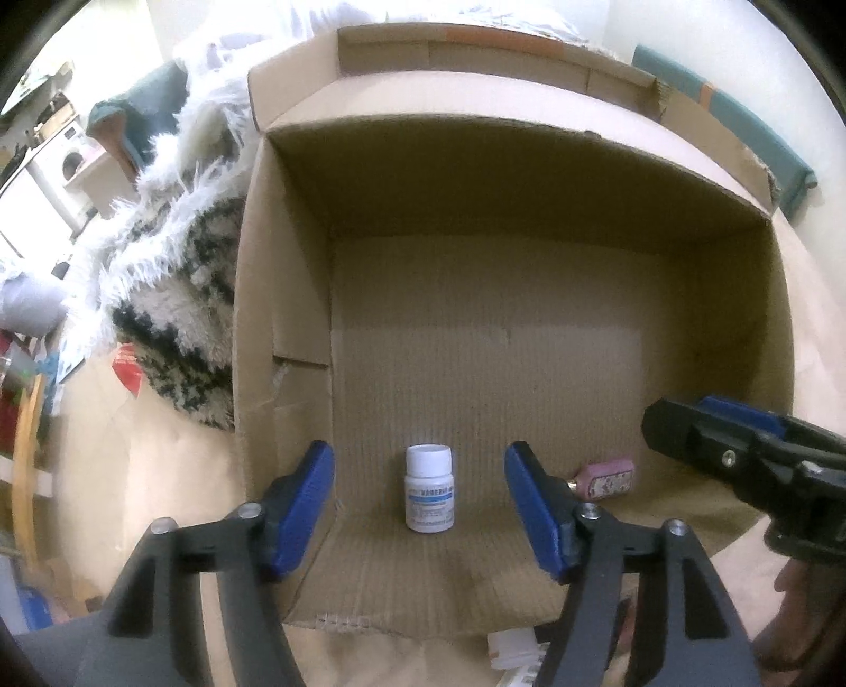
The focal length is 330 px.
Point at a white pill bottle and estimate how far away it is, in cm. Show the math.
Position in the image: (430, 488)
Opposite edges: (404, 489), (455, 488)
Apparent size = sqrt((455 - 404)^2 + (489 - 488)^2) = 51 px
Actual size ≈ 2.7 cm
Depth = focal length * actual size / apparent size = 330 * 2.7 / 51 = 17.5 cm
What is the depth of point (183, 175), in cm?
15.0
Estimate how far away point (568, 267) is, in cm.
19.6
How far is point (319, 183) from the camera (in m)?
0.125
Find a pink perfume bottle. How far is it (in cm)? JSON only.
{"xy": [606, 478], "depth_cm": 17.5}
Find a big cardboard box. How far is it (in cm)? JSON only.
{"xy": [285, 295], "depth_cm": 12.2}
